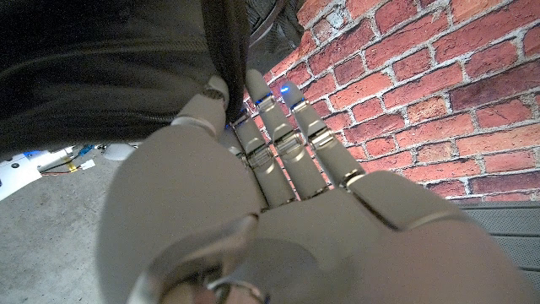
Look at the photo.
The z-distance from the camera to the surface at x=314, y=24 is 572 millimeters.
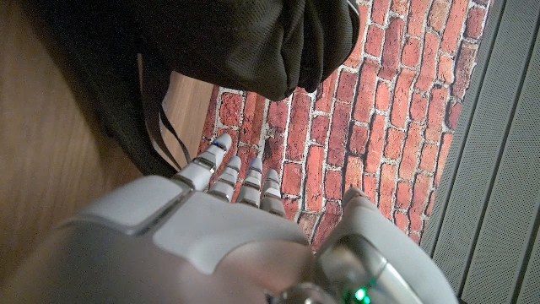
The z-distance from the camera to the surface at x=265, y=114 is 542 millimeters.
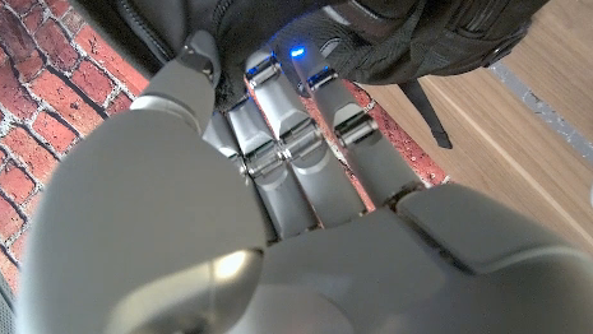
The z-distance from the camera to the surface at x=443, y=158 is 551 millimeters.
